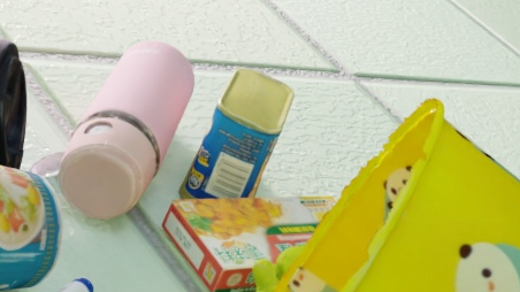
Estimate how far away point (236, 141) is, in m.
0.789
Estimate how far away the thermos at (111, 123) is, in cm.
79.0
